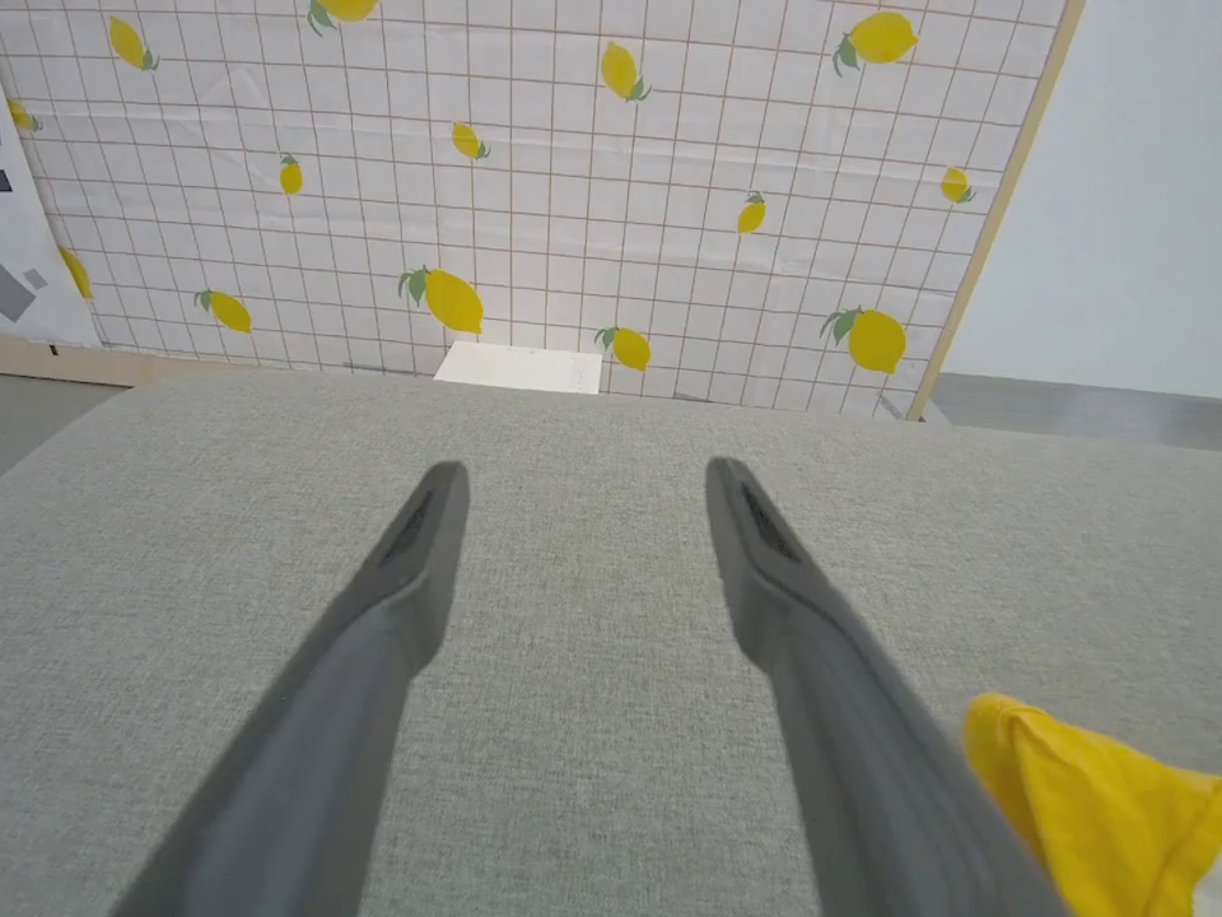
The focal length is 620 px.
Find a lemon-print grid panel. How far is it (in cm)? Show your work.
Location: (539, 164)
Opposite edges: (46, 210), (1003, 210)
Apparent size = 1003 − 46 = 957 px
True size ≈ 129.1 cm
Distance from the camera = focal length × true size / apparent size = 620 × 129.1 / 957 = 83.6 cm
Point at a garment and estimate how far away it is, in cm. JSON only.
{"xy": [1076, 790], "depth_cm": 16.1}
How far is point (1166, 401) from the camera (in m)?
1.052
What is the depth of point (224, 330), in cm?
95.8
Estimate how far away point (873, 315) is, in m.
0.839
